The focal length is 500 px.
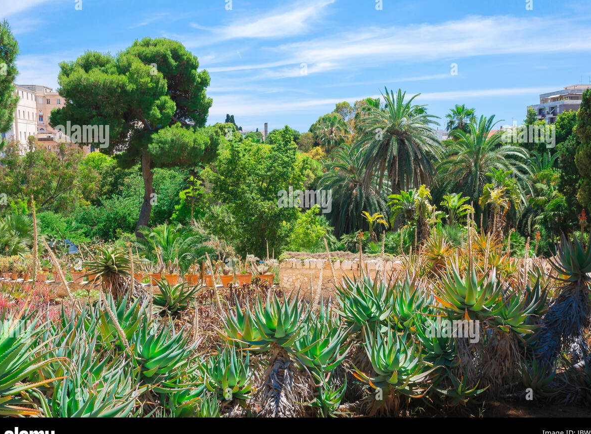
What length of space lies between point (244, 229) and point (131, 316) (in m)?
12.1

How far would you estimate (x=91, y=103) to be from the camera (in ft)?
71.4

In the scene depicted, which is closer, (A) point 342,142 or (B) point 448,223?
(B) point 448,223

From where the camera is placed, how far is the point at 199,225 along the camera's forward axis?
750 inches

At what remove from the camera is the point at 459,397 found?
4.39 metres

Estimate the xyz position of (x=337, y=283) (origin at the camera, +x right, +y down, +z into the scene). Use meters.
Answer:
(0.79, 1.24, 9.28)

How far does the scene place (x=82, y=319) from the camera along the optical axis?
151 inches

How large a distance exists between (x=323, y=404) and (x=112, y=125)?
2002 centimetres

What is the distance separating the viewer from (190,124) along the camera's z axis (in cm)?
2618

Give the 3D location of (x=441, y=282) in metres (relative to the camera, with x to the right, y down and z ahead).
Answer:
(1.49, 0.66, 5.02)

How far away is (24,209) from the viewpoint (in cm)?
1860

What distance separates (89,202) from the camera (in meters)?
26.9

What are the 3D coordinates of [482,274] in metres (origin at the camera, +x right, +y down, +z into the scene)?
(1.89, 0.58, 5.00)

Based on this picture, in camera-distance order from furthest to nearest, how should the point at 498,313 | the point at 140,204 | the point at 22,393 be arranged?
the point at 140,204
the point at 498,313
the point at 22,393

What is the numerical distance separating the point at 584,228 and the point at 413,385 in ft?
44.9

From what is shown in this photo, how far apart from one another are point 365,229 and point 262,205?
44.0ft

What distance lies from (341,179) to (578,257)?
23225 mm

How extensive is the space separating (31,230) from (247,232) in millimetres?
6274

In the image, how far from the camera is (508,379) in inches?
189

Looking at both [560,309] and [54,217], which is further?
[54,217]

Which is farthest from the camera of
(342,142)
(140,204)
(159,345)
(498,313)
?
(342,142)

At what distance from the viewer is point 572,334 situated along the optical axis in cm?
518

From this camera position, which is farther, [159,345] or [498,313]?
[498,313]
